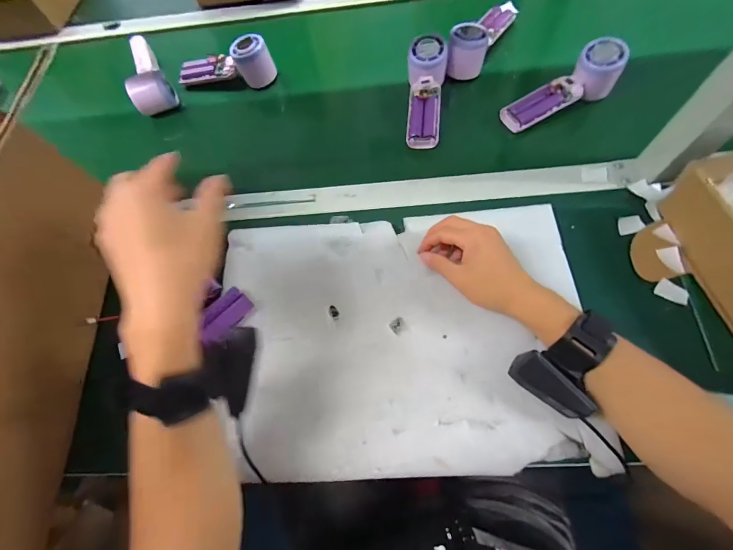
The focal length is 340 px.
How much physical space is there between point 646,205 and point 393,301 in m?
0.33

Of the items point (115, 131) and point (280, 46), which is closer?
point (280, 46)

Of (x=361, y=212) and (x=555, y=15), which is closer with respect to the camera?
(x=361, y=212)

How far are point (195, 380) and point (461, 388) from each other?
24.3cm

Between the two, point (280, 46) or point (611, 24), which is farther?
point (280, 46)

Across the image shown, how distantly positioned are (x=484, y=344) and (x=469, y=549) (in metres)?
0.18

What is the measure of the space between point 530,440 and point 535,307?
12.4cm

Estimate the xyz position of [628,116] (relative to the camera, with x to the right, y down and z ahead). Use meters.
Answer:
(0.370, -0.224, 0.483)

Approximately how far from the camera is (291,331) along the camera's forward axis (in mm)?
382

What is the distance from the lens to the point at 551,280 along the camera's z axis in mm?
392

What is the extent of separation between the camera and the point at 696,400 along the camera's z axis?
29.0 cm

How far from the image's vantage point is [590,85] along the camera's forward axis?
0.46 metres

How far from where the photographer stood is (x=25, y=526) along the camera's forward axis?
12.25 inches

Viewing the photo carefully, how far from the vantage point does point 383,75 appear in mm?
804

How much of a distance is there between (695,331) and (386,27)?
0.79 m

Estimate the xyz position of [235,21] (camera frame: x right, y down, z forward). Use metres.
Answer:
(-0.262, -0.506, 0.682)

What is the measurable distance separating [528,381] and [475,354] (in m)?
0.06

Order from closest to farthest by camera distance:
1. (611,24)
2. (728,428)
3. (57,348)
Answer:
(728,428) → (57,348) → (611,24)

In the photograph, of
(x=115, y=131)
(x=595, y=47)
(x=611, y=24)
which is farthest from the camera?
(x=115, y=131)

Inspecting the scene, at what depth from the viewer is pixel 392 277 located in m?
0.40

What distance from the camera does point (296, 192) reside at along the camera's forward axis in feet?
1.56

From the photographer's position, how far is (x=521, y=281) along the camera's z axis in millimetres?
327

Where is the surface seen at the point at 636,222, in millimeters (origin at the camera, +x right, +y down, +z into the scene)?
(316, -62, 400)
